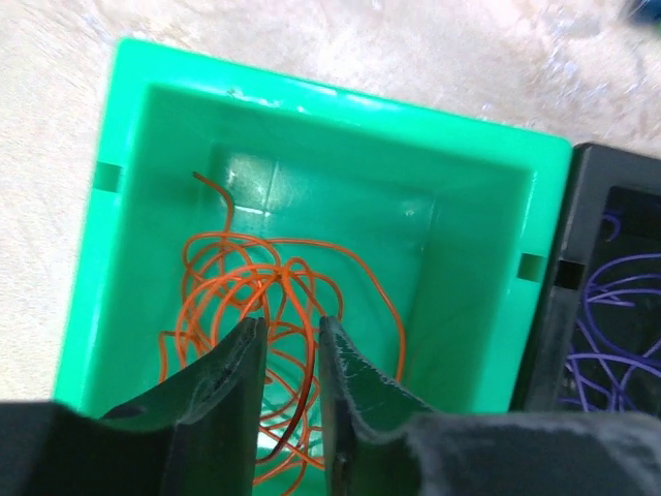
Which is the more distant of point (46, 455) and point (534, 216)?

point (534, 216)

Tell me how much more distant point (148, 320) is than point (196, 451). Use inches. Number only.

3.1

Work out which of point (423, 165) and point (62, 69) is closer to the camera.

point (423, 165)

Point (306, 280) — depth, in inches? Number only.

7.6

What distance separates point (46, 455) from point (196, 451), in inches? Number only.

1.3

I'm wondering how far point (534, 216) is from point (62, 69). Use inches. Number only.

7.6

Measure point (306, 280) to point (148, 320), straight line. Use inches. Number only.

2.8

